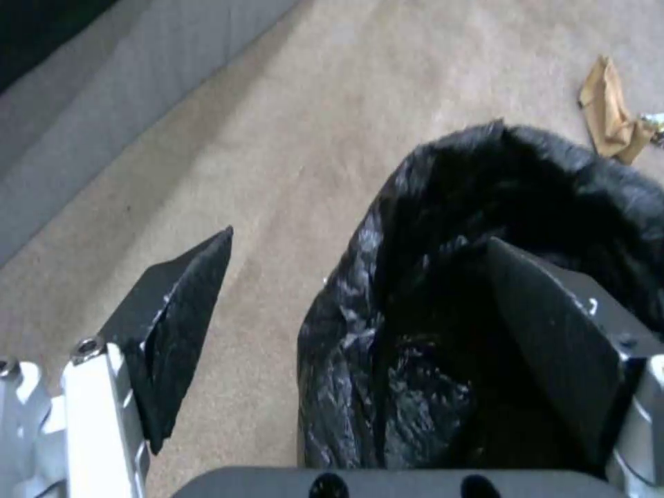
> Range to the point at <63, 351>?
15.8 in, roughly.
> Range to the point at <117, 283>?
17.4 in, roughly.
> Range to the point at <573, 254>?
9.9 in, roughly.
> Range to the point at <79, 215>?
18.3 in, roughly.
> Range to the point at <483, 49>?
29.2 in, roughly.
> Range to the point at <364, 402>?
5.6 in, roughly.
